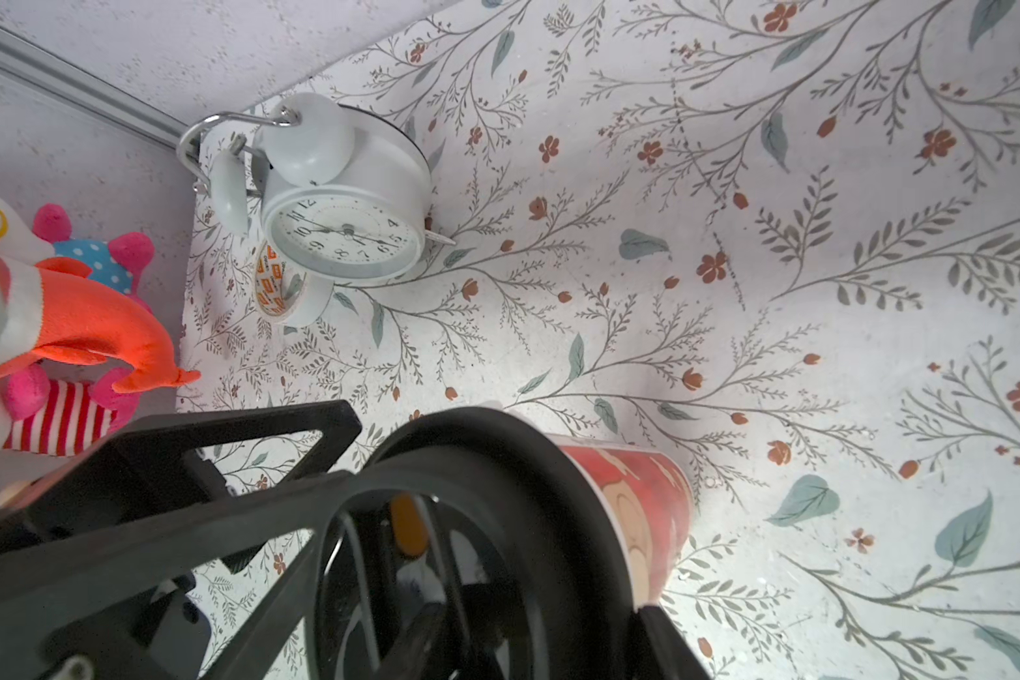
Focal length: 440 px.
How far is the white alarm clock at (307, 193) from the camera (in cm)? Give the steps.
Actual span ≈ 13.1 cm
Endpoints: (222, 222), (423, 156)
Span in pixels = √((423 - 222)² + (222 - 156)²) = 212 px
Depth = focal length × actual span / span in pixels = 440 × 13.1 / 212 = 27.2 cm
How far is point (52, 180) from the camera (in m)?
0.49
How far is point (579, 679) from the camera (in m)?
0.09
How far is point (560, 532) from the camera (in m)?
0.09
